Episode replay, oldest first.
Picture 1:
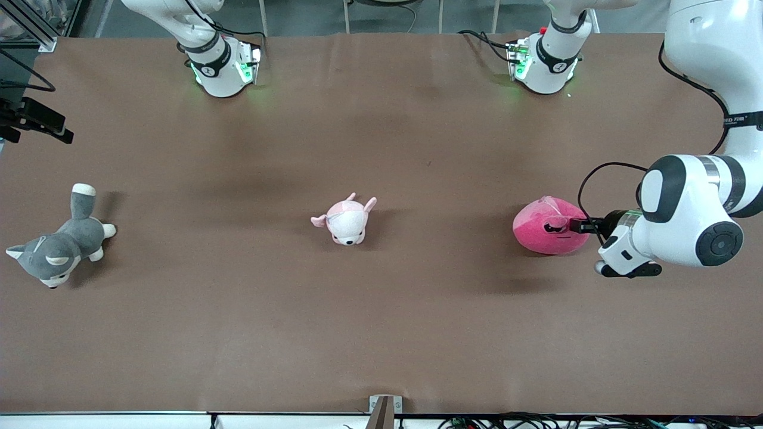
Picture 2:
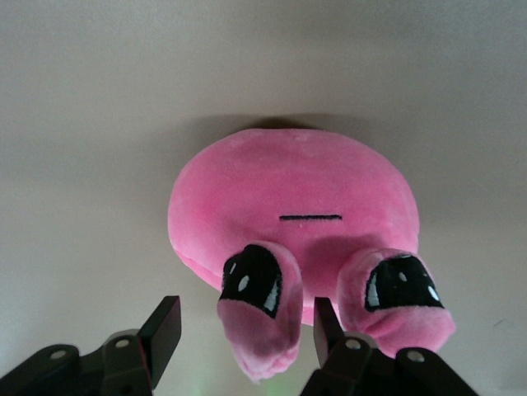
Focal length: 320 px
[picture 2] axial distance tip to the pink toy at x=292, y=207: 2.3 cm
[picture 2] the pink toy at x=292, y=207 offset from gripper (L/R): 2.5 cm to the right
